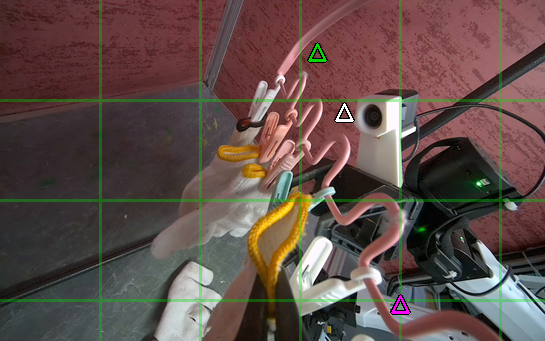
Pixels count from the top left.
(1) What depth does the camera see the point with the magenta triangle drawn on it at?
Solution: I'd estimate 38.2 centimeters.
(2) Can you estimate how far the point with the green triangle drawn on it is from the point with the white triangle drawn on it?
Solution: Straight line: 17.8 centimeters.
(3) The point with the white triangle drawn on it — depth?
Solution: Approximately 57.4 centimeters.
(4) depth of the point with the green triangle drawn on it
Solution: Close to 54.4 centimeters.
